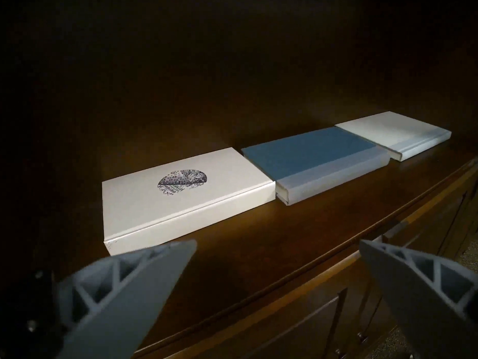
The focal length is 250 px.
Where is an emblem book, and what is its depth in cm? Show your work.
Position in the image: (184, 194)
Endpoints: (103, 220), (266, 175)
Size in pixels = √((266 − 103)² + (220 − 175)²) = 169 px
Physical size ≈ 23.3 cm
Depth = focal length × physical size ÷ size in pixels = 250 × 23.3 ÷ 169 = 34.5 cm
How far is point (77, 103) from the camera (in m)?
0.313
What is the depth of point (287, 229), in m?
0.332
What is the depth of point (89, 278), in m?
0.067
